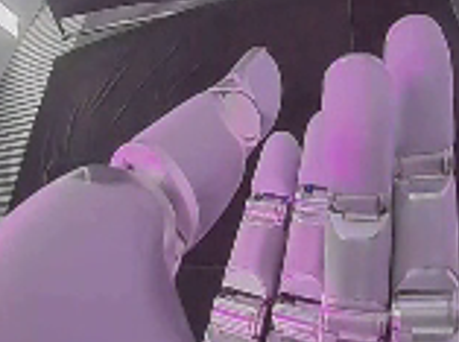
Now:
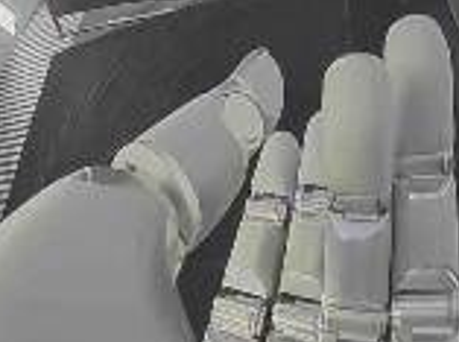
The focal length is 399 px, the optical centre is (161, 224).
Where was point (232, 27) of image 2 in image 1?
[234, 29]
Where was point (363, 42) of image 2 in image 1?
[365, 43]
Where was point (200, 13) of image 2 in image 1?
[202, 15]
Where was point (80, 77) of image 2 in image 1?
[82, 79]
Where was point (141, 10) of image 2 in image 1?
[142, 13]
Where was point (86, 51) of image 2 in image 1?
[88, 53]
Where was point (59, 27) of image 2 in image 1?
[62, 30]
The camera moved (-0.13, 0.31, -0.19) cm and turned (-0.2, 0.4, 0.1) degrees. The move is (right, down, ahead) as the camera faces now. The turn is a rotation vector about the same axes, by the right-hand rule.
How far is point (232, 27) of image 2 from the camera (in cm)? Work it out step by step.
Match in image 1: (234, 29)
Lens distortion: too large to triangulate
Depth by eye ~ 109.4 cm
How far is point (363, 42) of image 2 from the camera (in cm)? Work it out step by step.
Match in image 1: (365, 43)
Lens distortion: too large to triangulate
Depth by eye ~ 86.8 cm
